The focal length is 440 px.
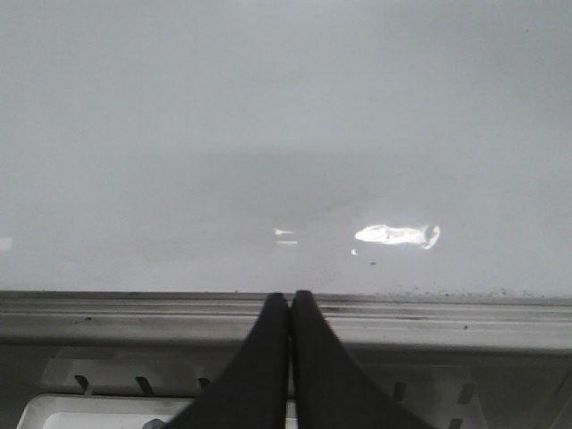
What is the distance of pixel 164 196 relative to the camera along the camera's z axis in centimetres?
17.5

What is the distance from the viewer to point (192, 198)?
17.4cm

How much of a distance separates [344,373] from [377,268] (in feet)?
0.317

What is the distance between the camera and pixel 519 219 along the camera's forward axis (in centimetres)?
16.5

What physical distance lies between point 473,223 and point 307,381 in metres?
0.116

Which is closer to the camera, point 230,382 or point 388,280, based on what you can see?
point 230,382

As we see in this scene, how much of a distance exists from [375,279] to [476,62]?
3.57 inches

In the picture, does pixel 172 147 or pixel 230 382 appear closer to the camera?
pixel 230 382

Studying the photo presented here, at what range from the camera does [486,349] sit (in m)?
0.160

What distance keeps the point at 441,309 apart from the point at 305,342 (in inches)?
3.80

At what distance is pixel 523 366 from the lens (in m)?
0.165

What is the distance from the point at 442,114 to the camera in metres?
0.167

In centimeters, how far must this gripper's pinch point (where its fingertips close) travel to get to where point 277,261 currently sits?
5.5

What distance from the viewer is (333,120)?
0.170 meters

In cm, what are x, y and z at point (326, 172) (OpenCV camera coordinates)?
(1.4, -1.3, 17.0)

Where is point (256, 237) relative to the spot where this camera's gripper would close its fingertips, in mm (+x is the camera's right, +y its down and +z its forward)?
(-14, -19, 55)

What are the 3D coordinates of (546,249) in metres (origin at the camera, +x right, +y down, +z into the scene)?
(0.095, 0.017, 0.164)

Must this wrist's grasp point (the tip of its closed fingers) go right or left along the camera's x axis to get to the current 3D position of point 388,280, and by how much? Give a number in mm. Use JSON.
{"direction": "right", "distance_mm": 37}

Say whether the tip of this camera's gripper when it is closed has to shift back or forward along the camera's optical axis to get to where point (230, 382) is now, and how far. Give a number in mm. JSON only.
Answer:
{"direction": "back", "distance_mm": 44}

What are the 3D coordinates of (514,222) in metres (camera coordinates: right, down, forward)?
(0.084, 0.007, 0.165)

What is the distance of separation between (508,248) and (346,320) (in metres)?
0.066

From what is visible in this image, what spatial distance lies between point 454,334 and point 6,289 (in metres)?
0.177

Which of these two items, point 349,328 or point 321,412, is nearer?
point 321,412

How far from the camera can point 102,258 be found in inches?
6.96

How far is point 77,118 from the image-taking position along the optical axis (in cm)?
17.8
